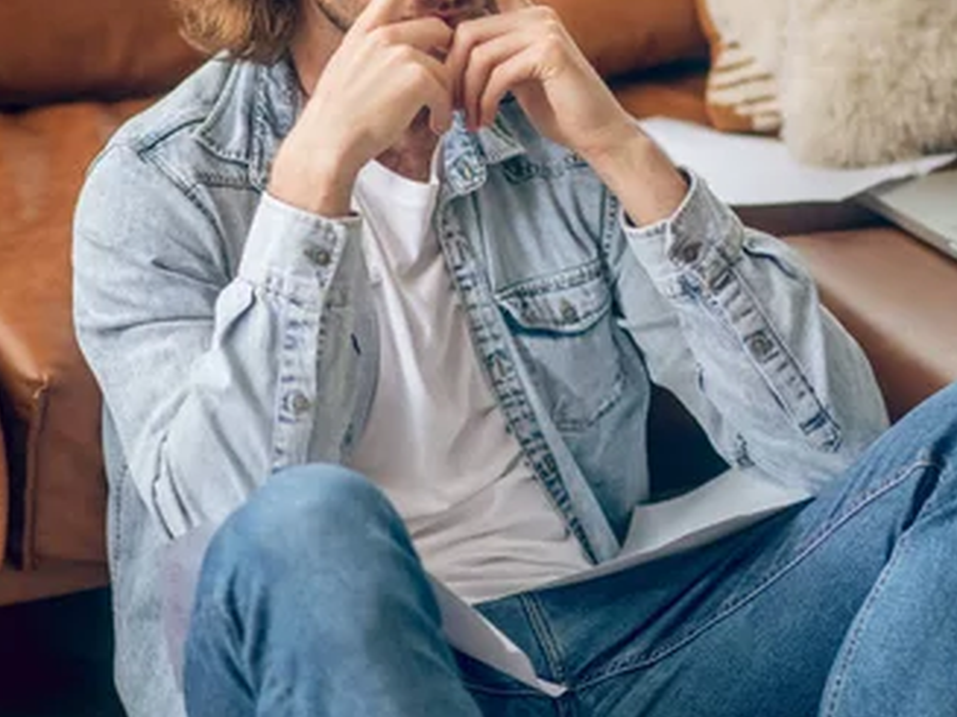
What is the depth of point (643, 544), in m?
2.455
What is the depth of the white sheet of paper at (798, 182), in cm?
298.2
